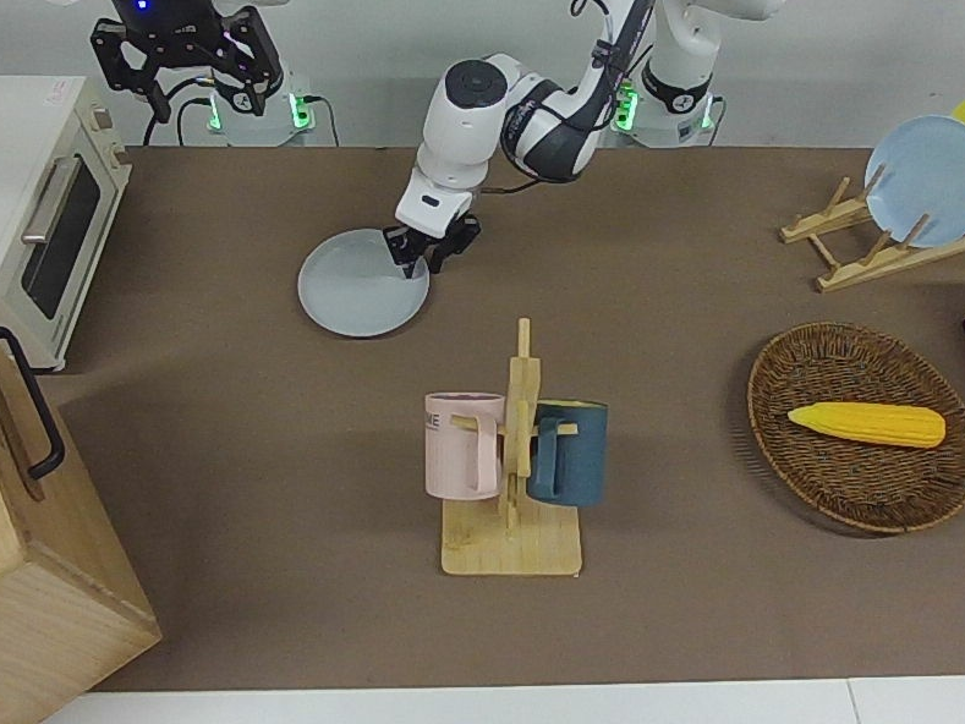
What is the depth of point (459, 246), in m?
1.07
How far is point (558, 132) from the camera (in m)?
0.87
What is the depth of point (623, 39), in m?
0.84
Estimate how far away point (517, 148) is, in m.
0.90
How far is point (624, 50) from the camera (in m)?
0.85
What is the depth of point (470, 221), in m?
1.05
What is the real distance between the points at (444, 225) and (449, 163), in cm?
7.5
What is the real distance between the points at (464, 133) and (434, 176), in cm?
8.1
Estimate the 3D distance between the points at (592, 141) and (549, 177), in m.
0.07
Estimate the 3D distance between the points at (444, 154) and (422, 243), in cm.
18.6
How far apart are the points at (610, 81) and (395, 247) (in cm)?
35.4
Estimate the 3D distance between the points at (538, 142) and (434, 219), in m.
0.15
